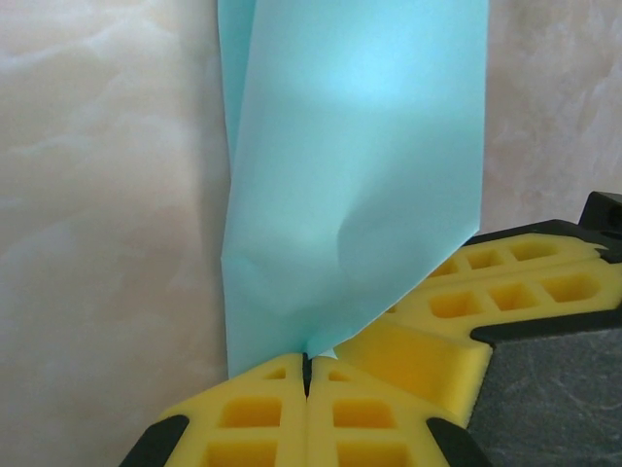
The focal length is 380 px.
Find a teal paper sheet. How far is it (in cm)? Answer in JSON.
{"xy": [355, 96], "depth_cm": 7.3}
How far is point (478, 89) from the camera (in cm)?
8.4
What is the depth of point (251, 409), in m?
0.071
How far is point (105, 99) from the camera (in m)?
0.073
